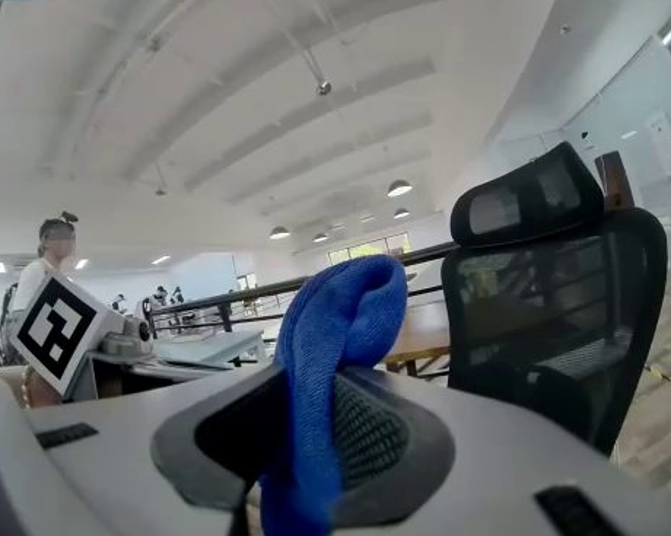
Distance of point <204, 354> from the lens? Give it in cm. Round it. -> Roughly 104 cm.
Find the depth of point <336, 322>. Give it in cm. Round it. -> 10 cm, roughly.
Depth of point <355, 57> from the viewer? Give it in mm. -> The camera is 2324 mm from point <355, 57>.
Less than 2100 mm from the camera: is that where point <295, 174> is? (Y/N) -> N.
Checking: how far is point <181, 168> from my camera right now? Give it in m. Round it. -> 3.63 m, roughly.
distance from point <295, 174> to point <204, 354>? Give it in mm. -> Approximately 4826 mm.
